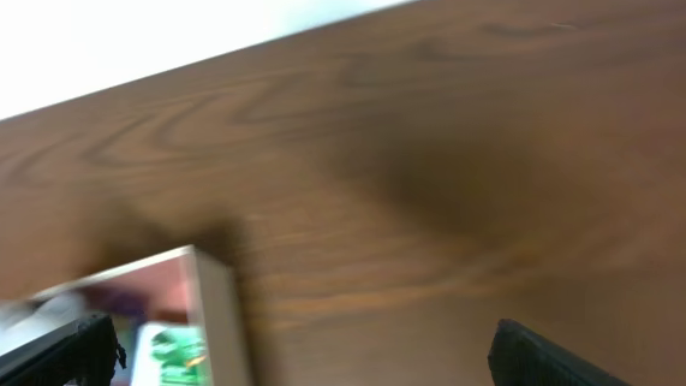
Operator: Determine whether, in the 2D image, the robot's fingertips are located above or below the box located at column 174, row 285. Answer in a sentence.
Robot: The robot's fingertips appear below the box located at column 174, row 285 in the 2D image.
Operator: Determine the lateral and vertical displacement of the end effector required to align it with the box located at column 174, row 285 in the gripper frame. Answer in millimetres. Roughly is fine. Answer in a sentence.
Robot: The sideways and vertical offset from the gripper's axis to the box located at column 174, row 285 is 121 mm to the left and 155 mm down.
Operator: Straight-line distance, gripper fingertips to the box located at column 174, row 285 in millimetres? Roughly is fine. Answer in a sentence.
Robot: The separation between the fingertips and the box located at column 174, row 285 measures 308 mm.
